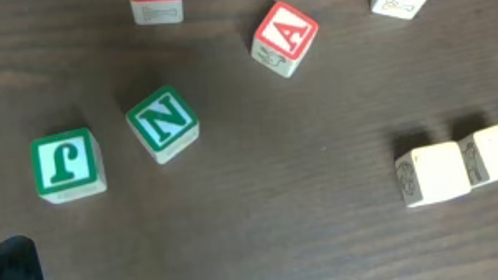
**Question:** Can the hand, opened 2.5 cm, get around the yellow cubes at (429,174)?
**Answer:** no

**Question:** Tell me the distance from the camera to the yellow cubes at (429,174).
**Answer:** 30.0 cm

